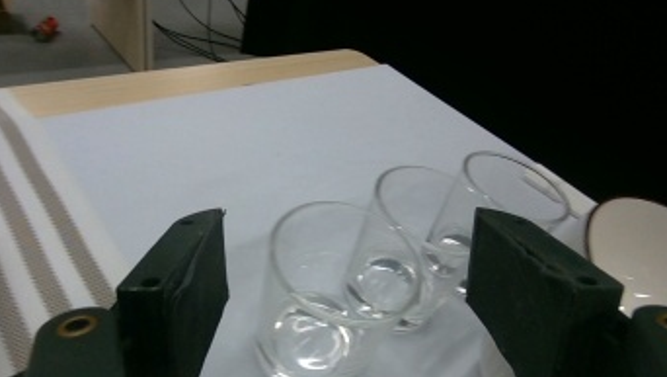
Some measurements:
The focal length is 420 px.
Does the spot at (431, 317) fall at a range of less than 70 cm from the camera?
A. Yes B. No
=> A
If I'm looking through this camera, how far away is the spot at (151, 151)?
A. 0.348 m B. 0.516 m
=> A
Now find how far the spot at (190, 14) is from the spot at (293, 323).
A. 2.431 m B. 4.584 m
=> A
